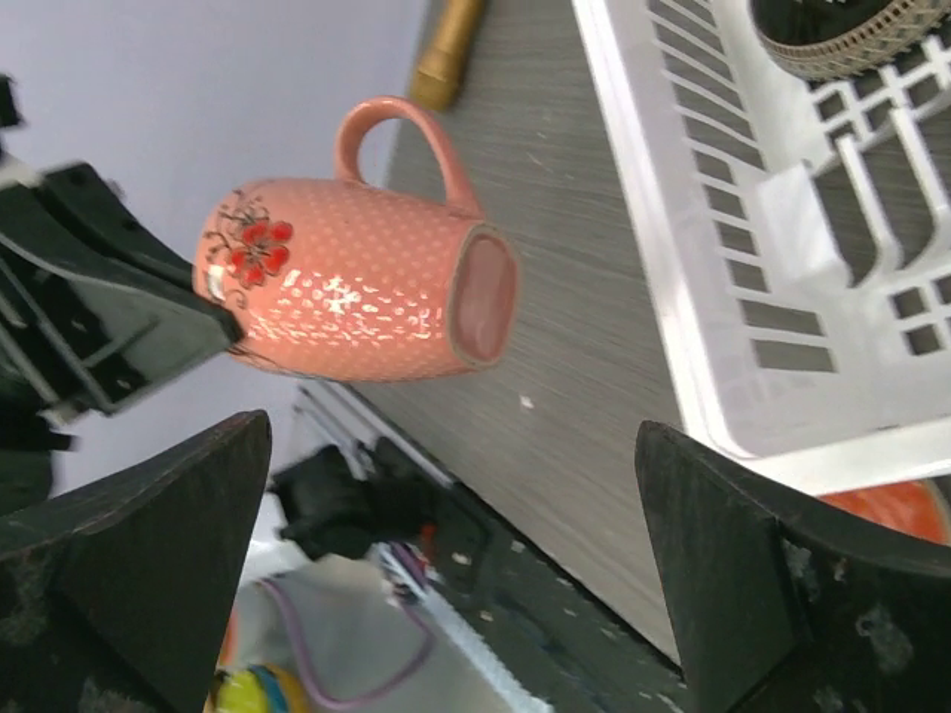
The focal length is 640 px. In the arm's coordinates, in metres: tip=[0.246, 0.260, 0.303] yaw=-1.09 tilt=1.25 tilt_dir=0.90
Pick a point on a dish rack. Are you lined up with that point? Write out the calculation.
Dish rack: pixel (858, 208)
Where the gripper would land if lowered straight down: (760, 447)
Error right in the picture ≈ 0.001 m
Error up in the picture ≈ 0.134 m
Picture right, in the arm's axes = (cos(yaw), sin(yaw)) = (cos(-1.09), sin(-1.09)) = (0.462, -0.887)
Picture up, in the arm's axes = (-sin(yaw), cos(yaw)) = (0.887, 0.462)
Move = error right * picture right + error up * picture up = 0.001 * (0.462, -0.887) + 0.134 * (0.887, 0.462) = (0.119, 0.061) m
Target = tip + move = (0.246, 0.260) + (0.119, 0.061) = (0.365, 0.321) m
Length of the move = sqrt(0.119^2 + 0.061^2) = 0.134 m
Lined up (within 0.02 m)? 0.134 >= 0.02, so no
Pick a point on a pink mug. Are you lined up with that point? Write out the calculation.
Pink mug: pixel (363, 275)
Where the gripper would land if lowered straight down: (760, 447)
Error right in the picture ≈ -0.063 m
Error up in the picture ≈ 0.055 m
Picture right, in the arm's axes = (cos(yaw), sin(yaw)) = (cos(-1.09), sin(-1.09)) = (0.462, -0.887)
Picture up, in the arm's axes = (-sin(yaw), cos(yaw)) = (0.887, 0.462)
Move = error right * picture right + error up * picture up = -0.063 * (0.462, -0.887) + 0.055 * (0.887, 0.462) = (0.020, 0.081) m
Target = tip + move = (0.246, 0.260) + (0.020, 0.081) = (0.266, 0.341) m
Length of the move = sqrt(0.020^2 + 0.081^2) = 0.083 m
Lined up (within 0.02 m)? 0.083 >= 0.02, so no
